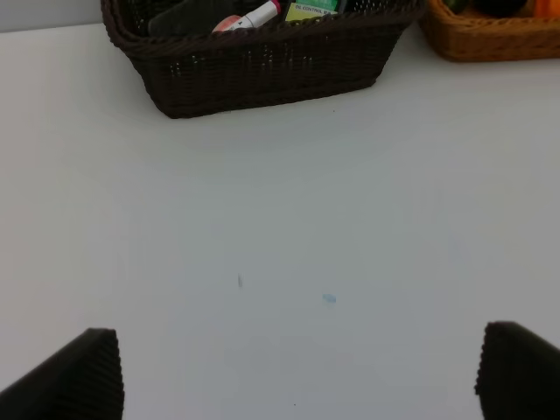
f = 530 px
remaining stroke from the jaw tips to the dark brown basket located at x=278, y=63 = 41.7 centimeters
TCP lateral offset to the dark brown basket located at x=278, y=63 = left by 0.7 centimeters
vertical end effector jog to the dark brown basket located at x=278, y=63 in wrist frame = up by 0.9 centimeters
